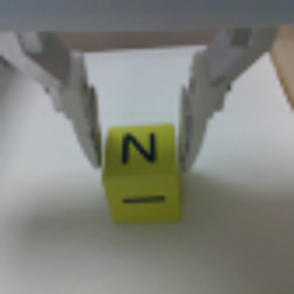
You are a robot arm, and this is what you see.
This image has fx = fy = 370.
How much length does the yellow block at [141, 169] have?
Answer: Around 4.7cm
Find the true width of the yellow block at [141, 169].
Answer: Around 3.2cm
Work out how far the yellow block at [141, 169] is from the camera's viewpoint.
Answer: Around 16.2cm
